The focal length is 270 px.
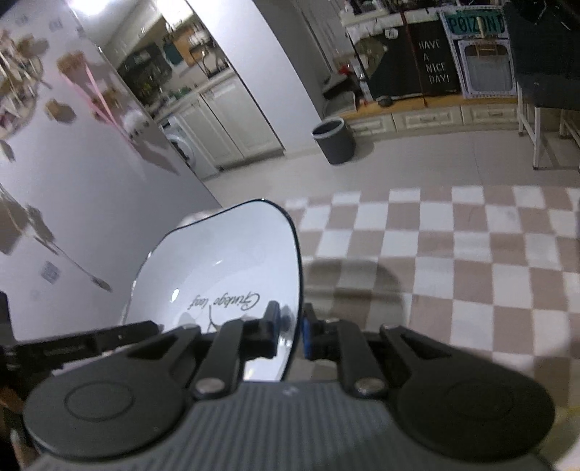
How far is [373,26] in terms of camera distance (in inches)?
41.52

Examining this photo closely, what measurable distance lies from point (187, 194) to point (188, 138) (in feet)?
5.429

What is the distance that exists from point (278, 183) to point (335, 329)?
5.993 ft

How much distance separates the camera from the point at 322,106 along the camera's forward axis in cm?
164.5

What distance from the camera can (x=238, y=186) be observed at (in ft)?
6.960

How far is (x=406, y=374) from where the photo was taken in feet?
0.191

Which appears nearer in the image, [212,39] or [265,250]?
[265,250]

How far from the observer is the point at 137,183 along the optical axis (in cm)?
76.8

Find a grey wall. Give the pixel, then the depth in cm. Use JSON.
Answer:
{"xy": [73, 203], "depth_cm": 58.8}

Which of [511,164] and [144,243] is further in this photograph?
[511,164]

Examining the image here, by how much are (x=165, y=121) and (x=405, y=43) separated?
215.6cm

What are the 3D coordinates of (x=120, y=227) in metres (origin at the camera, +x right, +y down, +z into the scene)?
(-0.539, -0.068, 0.725)

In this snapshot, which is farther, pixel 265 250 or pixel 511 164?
pixel 511 164

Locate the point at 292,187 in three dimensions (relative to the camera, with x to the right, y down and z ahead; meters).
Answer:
(0.006, -0.407, 1.737)

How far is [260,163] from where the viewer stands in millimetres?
2213

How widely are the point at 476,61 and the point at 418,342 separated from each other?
1.606 metres

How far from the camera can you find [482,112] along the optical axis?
110.6cm

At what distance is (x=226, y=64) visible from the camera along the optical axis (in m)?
1.593
